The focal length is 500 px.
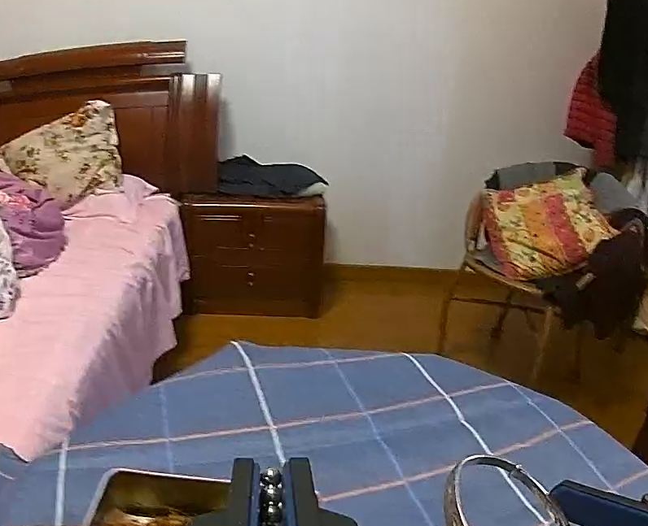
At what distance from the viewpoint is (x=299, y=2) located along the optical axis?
6.380ft

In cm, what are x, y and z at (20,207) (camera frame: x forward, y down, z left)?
(111.7, -17.0, 76.5)

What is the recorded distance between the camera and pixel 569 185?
5.222ft

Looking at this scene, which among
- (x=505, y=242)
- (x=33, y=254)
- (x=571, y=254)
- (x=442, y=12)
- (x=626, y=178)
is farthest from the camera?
(x=442, y=12)

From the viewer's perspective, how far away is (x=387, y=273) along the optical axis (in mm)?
2392

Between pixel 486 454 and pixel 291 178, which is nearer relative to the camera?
pixel 486 454

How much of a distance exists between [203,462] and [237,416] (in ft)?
0.210

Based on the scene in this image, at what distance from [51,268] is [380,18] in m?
1.687

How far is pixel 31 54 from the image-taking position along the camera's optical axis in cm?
179.2

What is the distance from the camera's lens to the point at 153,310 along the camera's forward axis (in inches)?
49.18

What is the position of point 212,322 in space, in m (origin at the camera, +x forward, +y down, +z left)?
(1.842, 0.220, 0.419)

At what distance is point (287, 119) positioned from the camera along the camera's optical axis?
210.9 cm

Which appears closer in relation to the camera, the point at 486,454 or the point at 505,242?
the point at 486,454

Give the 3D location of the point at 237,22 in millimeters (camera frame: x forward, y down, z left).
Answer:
(1929, -1031, 331)

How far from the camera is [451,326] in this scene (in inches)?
78.71

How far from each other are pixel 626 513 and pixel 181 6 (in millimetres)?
2195

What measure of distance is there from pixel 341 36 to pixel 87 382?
179.4cm

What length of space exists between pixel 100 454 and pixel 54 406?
37.5cm

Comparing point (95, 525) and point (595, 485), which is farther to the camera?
point (595, 485)

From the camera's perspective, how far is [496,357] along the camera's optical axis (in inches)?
70.62

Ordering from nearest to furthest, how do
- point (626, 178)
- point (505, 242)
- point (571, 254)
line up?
point (571, 254) < point (505, 242) < point (626, 178)

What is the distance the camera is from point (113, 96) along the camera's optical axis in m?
1.759

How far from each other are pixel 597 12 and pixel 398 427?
104.33 inches
